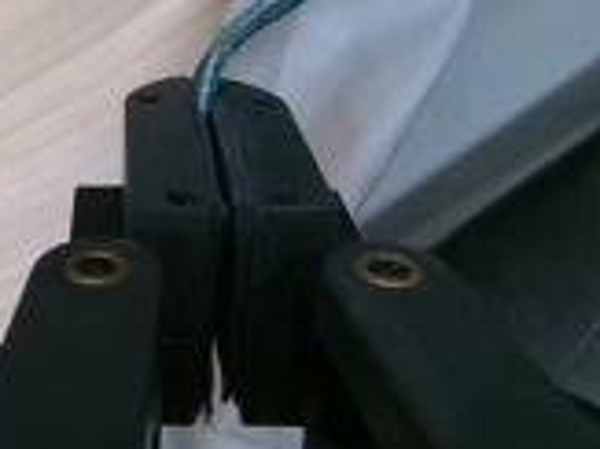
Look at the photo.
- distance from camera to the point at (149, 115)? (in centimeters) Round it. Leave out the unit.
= 11
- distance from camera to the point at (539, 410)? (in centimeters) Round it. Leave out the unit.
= 6
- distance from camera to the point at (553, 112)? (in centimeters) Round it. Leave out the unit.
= 24
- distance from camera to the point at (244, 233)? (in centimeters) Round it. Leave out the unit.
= 9
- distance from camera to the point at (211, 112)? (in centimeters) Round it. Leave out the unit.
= 11
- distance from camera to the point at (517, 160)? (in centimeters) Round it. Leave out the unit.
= 23
